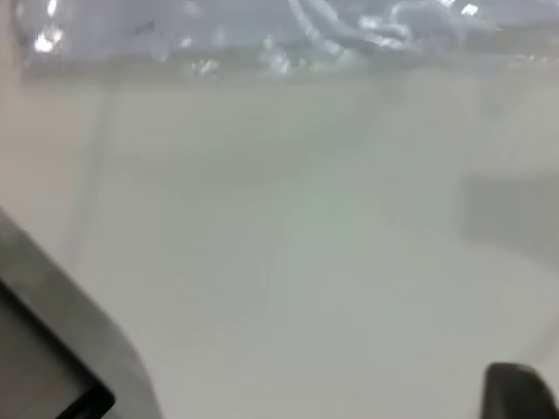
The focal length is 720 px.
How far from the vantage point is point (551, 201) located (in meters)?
0.20

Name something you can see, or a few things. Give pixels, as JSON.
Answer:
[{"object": "dark box", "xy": [20, 379]}]

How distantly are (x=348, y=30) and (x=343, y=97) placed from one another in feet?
0.06

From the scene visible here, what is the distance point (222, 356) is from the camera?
0.875ft

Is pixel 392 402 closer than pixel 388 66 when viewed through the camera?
No

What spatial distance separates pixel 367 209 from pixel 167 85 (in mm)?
76

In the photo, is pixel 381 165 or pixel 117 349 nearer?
pixel 381 165

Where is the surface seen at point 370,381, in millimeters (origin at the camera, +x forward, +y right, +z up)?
(246, 31, -59)

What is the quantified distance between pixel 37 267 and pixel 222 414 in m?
0.09

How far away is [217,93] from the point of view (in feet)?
0.76

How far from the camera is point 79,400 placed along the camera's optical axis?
27.5 centimetres

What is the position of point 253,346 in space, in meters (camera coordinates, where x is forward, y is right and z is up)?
(0.260, -0.009, -0.049)

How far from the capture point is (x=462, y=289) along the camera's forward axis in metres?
0.22

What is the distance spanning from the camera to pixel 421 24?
0.661 ft

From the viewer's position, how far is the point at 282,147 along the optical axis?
230 millimetres

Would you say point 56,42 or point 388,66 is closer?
point 388,66

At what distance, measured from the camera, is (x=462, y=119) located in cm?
20.6

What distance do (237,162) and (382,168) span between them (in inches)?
1.93
